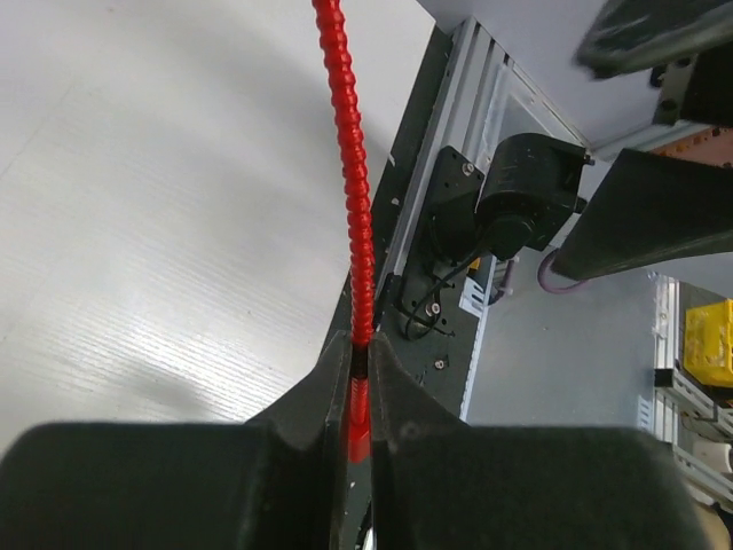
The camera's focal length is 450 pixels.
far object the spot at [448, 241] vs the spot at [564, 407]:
spot at [564, 407]
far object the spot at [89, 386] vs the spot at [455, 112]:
spot at [455, 112]
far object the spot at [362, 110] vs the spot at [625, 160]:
spot at [362, 110]
